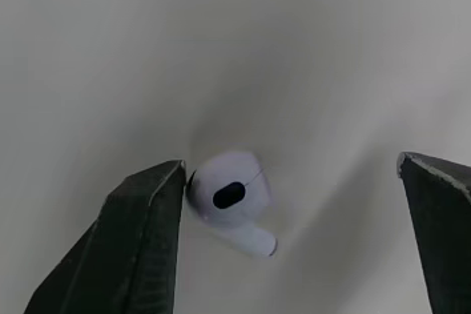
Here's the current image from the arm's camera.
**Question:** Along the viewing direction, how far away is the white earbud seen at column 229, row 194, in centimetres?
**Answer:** Approximately 10.4 cm.

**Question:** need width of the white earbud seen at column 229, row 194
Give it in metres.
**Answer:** Approximately 0.015 m.

